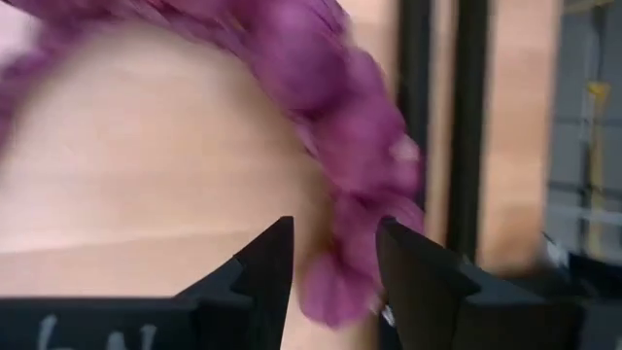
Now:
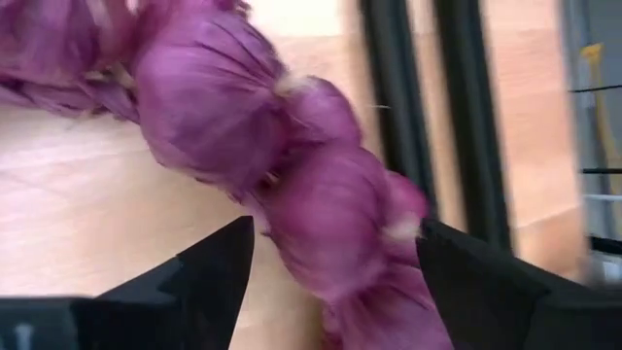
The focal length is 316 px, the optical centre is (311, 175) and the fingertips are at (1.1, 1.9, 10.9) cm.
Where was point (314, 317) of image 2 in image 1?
[326, 223]
